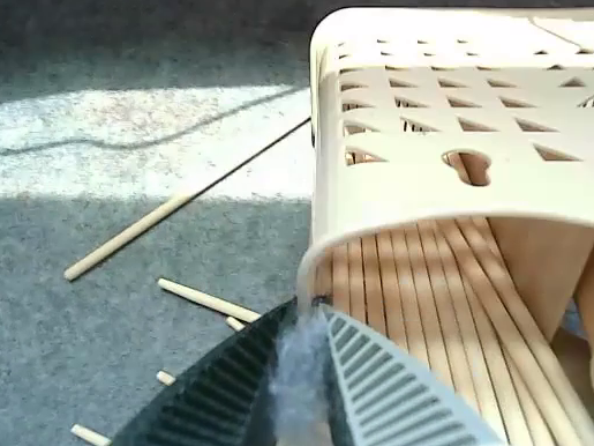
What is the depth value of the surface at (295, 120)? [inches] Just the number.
11.1
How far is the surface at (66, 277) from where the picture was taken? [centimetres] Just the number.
27.3
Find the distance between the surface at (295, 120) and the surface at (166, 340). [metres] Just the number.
0.132
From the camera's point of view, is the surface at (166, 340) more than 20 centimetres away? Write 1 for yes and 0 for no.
1
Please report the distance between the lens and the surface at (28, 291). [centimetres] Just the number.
27.4
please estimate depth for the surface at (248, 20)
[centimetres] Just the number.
29.4
